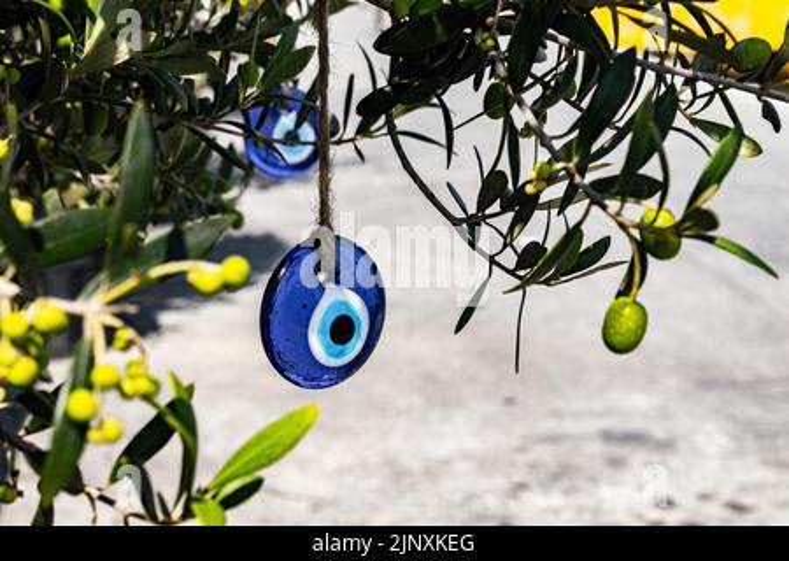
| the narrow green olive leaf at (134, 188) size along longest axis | 2.1 inches |
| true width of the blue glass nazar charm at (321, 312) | 2.4 inches |
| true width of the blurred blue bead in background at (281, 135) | 2.4 inches |
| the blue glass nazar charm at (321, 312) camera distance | 36.4 inches |
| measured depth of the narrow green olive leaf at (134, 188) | 23.9 inches |
